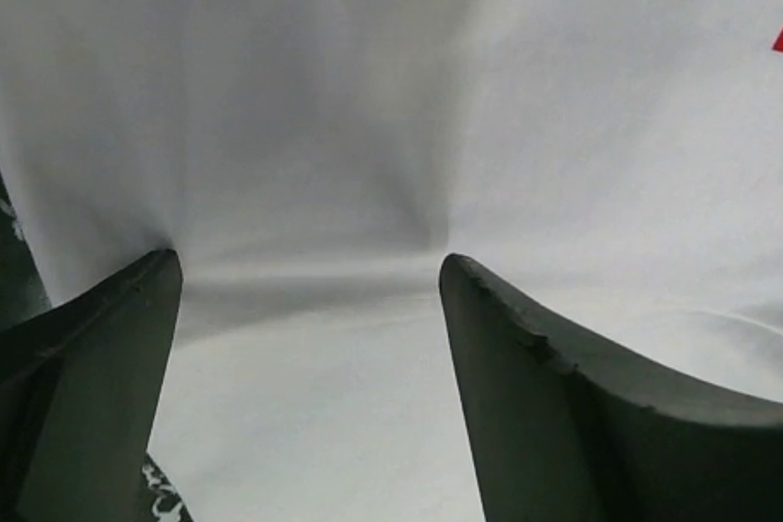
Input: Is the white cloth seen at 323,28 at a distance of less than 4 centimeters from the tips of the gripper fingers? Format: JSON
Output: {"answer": false}
